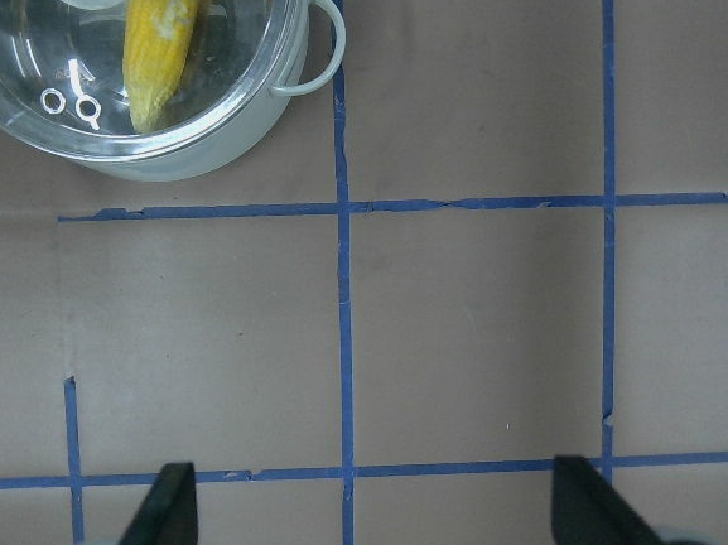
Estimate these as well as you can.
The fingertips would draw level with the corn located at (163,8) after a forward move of 27cm.
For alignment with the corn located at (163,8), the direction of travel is left.
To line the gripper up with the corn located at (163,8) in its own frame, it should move 13cm left and 21cm up.
